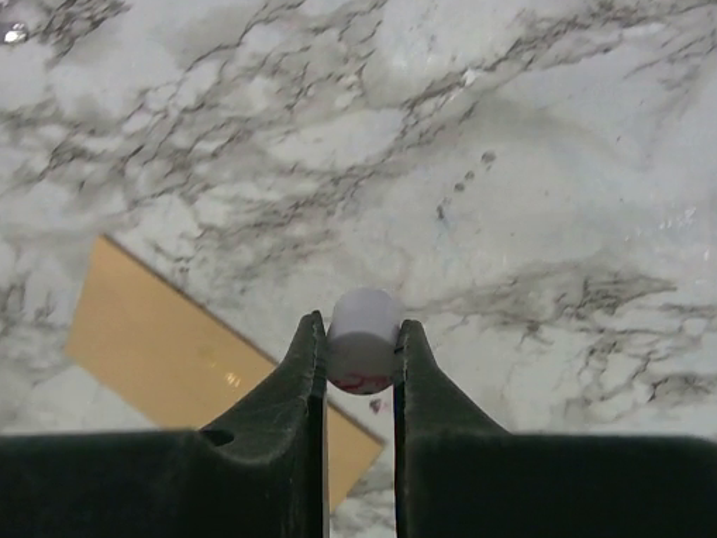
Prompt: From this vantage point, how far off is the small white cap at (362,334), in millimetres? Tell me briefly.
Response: The distance from the camera to the small white cap at (362,334) is 134 millimetres.

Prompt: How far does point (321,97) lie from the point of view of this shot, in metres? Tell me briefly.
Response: The camera is separated from point (321,97) by 0.273 metres.

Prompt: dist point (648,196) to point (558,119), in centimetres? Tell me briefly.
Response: The distance separating point (648,196) and point (558,119) is roughly 5.1 centimetres.

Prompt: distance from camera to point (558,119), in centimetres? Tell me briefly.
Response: The distance from the camera to point (558,119) is 23.4 centimetres.

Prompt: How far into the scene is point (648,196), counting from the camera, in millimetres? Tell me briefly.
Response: From the lens, point (648,196) is about 230 millimetres away.

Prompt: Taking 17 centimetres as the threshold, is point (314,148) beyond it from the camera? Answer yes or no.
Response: yes

